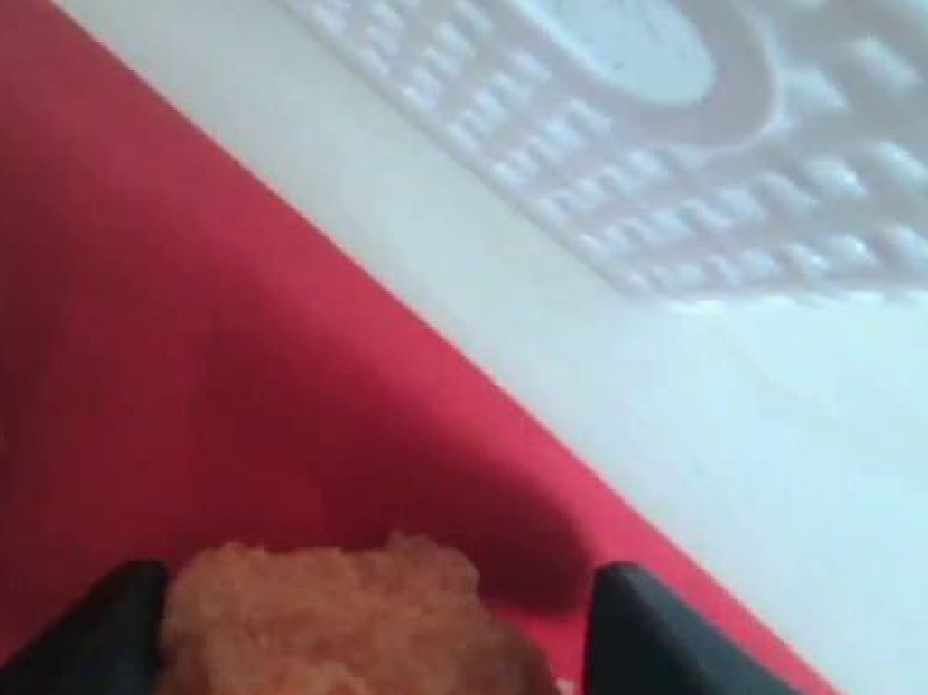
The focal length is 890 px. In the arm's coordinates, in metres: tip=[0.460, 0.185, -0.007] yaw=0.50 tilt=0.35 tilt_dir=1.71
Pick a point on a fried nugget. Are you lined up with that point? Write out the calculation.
Fried nugget: pixel (361, 677)
Where the gripper would land: (387, 631)
Gap right in the picture ≈ -0.005 m
Gap up in the picture ≈ -0.001 m
Picture right, in the arm's axes = (cos(yaw), sin(yaw)) = (cos(0.50), sin(0.50)) = (0.878, 0.479)
Picture up, in the arm's axes = (-sin(yaw), cos(yaw)) = (-0.479, 0.878)
Move = gap right · picture right + gap up · picture up = -0.005 · (0.878, 0.479) + (-0.001) · (-0.479, 0.878) = (-0.004, -0.003) m
Target = tip + move = (0.460, 0.185) + (-0.004, -0.003) = (0.456, 0.182) m
Length of the move = √((-0.004)² + (-0.003)²) = 0.005 m
Lined up (within 0.02 m)? 0.005 < 0.02, so yes
